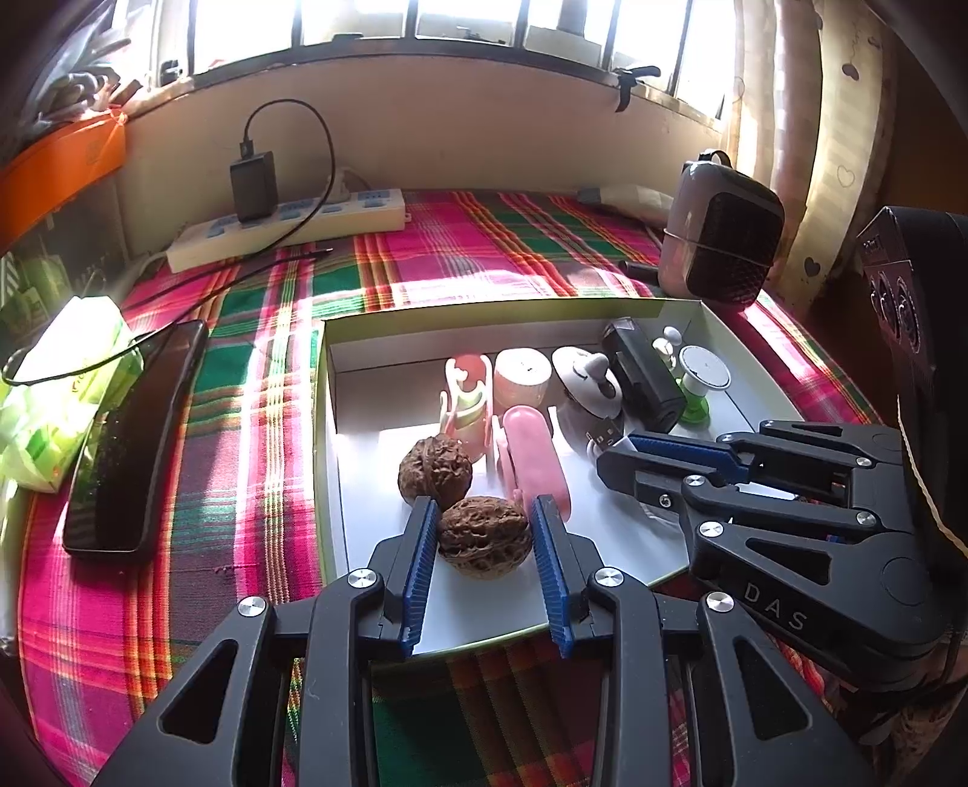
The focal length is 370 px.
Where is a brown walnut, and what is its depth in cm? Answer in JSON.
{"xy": [482, 534], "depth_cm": 11.0}
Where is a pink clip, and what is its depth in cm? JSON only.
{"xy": [529, 465], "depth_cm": 13.5}
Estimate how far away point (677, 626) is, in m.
0.064
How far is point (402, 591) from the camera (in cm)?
7.4
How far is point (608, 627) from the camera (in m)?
0.066
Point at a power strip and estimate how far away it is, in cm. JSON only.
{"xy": [368, 211], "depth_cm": 30.0}
